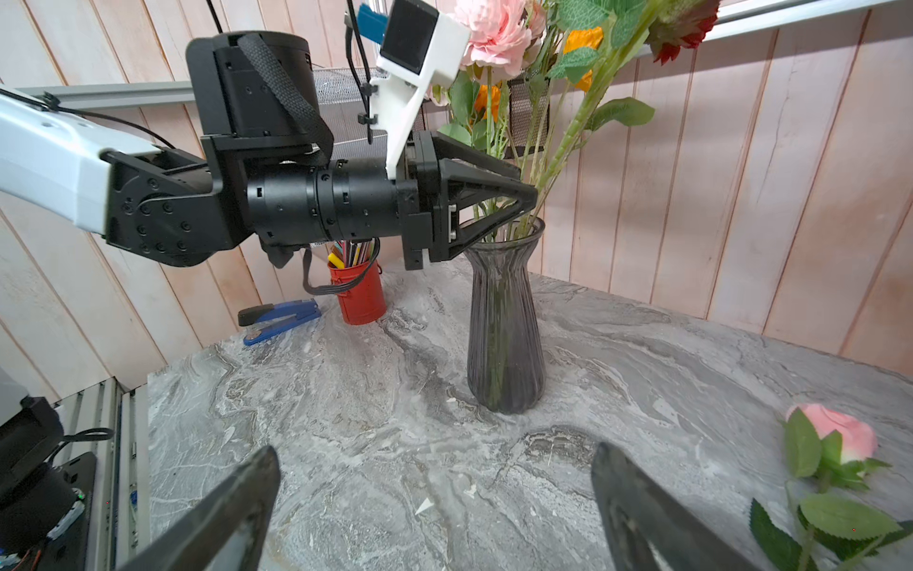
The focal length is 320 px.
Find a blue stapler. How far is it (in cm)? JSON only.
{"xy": [299, 312], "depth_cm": 67.7}
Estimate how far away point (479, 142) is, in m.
0.36
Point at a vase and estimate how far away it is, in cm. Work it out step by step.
Location: (505, 367)
Opposite edges: (471, 315), (535, 315)
Apparent size = 535 - 471 = 64 px
Actual size ≈ 7.5 cm
Depth = focal length × actual size / apparent size = 320 × 7.5 / 64 = 37.5 cm
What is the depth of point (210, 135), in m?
0.20
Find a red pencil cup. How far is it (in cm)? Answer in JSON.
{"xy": [363, 304], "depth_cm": 63.1}
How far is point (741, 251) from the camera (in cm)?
45.2
